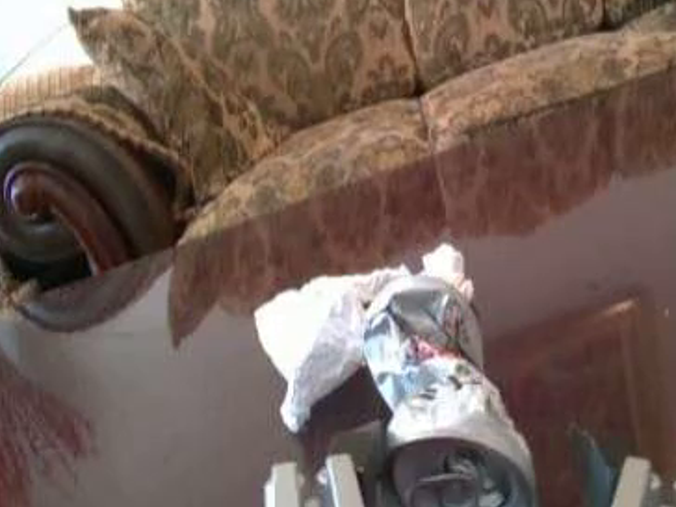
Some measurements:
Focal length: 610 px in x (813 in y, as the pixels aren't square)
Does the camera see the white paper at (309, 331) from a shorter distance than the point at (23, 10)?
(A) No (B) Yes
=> B
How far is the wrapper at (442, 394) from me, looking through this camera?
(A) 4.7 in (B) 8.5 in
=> B
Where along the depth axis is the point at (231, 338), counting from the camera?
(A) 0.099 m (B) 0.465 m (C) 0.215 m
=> B
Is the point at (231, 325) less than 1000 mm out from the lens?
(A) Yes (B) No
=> A
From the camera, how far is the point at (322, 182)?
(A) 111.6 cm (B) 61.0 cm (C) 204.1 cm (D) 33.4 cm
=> A
